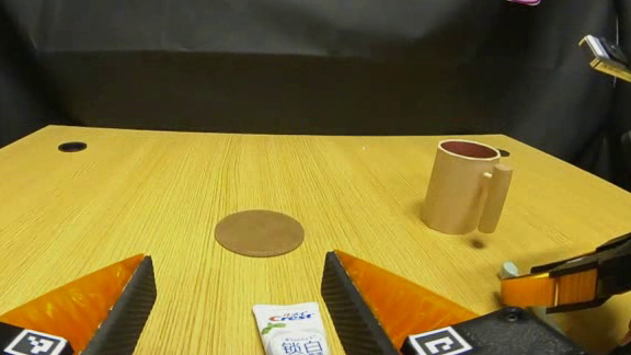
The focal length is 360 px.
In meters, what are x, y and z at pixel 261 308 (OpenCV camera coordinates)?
(-0.032, 0.103, 0.225)

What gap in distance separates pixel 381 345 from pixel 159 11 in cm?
70.1

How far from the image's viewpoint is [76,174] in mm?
381

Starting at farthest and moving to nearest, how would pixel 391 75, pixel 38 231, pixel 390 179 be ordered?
pixel 391 75, pixel 390 179, pixel 38 231

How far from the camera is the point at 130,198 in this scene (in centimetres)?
34.9

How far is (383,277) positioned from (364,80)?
2.039ft

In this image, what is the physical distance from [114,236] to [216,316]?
5.50 inches

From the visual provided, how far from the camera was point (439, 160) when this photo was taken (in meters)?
0.342

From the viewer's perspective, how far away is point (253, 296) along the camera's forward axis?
24.0 centimetres

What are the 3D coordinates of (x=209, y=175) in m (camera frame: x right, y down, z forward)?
(-0.135, -0.001, 0.439)

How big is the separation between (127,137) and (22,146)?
0.653ft

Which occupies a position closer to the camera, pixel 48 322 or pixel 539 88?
pixel 48 322

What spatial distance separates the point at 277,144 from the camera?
1.974 feet

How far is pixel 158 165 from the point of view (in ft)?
1.487

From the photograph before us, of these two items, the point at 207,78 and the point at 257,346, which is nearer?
the point at 257,346

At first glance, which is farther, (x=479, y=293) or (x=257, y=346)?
(x=479, y=293)

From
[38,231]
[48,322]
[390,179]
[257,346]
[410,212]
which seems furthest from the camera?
[390,179]

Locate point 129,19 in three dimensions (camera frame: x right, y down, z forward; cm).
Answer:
(-35.6, -34.7, 54.9)

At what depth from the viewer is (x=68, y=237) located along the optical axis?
25.9cm

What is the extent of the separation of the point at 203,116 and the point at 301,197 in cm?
36.8

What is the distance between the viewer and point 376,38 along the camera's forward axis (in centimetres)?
65.2

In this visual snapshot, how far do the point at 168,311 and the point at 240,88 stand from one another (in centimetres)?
53.8

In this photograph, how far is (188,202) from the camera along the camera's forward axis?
364mm
